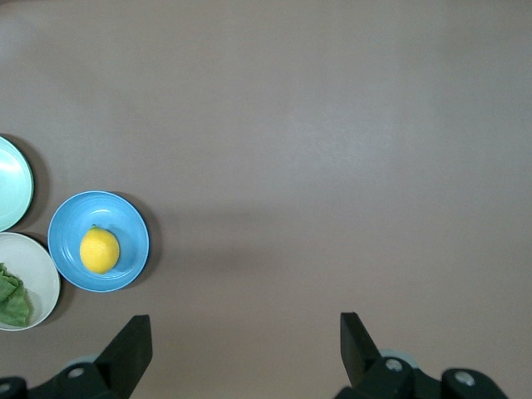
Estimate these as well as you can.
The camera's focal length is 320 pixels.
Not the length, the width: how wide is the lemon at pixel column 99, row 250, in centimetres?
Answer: around 6.9 cm
